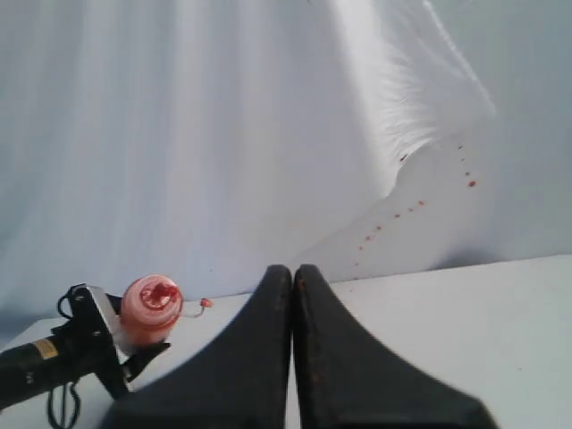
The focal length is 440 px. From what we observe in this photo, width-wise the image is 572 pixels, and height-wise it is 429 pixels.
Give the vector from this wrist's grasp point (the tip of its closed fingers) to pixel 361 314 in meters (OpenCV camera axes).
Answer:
(0.117, 0.149, 0.569)

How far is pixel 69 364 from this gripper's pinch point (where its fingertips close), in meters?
0.455

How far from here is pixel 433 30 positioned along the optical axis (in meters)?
0.588

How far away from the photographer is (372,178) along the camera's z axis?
683 millimetres

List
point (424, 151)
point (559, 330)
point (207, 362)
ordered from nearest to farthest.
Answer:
point (207, 362) → point (559, 330) → point (424, 151)

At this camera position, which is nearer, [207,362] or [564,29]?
[207,362]

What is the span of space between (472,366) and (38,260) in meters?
0.955

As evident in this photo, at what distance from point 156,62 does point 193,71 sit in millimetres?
66

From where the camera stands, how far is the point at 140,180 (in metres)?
0.844

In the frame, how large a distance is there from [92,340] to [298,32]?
477mm

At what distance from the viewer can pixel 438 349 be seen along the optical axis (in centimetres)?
56.5

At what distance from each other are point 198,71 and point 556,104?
0.515m

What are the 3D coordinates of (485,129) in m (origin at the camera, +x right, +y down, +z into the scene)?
(0.280, -0.095, 0.622)

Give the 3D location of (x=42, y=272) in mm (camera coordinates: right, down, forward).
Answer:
(-579, 179, 1059)

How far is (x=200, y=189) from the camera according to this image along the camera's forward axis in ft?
2.653

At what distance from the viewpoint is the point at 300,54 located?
0.642 meters

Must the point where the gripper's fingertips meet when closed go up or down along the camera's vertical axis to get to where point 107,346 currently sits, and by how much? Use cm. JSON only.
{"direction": "down", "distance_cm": 13.4}

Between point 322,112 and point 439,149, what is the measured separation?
18.2 cm

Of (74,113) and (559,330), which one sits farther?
(74,113)

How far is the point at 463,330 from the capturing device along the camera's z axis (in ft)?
1.905

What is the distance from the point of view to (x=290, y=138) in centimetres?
70.6

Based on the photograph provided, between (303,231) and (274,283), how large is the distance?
676 millimetres

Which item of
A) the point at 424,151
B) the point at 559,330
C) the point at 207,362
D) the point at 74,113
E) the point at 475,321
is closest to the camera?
the point at 207,362

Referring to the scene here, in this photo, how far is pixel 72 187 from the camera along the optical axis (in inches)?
35.67

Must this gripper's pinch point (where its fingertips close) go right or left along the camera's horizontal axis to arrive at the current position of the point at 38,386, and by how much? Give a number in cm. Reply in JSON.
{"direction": "left", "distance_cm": 25.5}

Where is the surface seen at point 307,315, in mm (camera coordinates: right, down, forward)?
(4, 24, 88)
